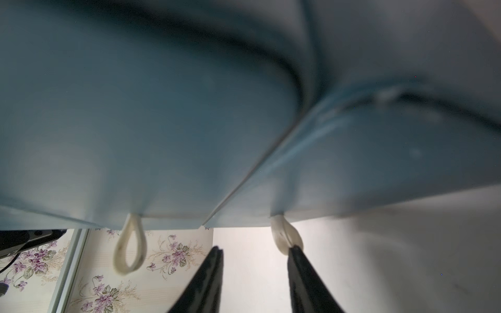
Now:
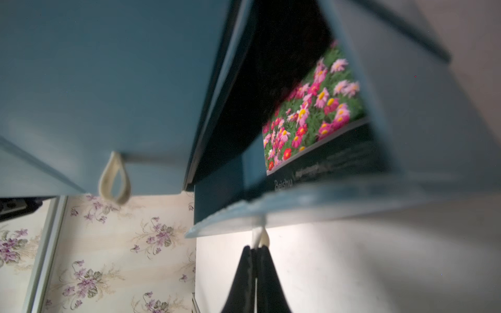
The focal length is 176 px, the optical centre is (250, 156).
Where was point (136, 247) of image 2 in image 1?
[152, 265]
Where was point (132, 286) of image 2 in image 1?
[146, 307]
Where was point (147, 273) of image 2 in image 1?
[161, 293]
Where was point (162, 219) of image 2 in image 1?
[179, 237]
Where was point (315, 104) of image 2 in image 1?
moved
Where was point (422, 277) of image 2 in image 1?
out of view
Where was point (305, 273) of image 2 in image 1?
out of view
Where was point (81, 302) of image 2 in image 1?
out of view
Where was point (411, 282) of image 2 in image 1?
out of view
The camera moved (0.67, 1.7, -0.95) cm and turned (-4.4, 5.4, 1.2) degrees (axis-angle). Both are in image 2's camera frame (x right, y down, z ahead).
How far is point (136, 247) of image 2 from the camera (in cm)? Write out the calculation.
Match in image 1: (152, 265)
Lens distortion: small, but non-square pixels can throw off triangulation
Estimated depth ≈ 55.9 cm
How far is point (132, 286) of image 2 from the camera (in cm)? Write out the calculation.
Match in image 1: (146, 307)
Lens distortion: small, but non-square pixels can throw off triangulation
Estimated depth ≈ 52.8 cm
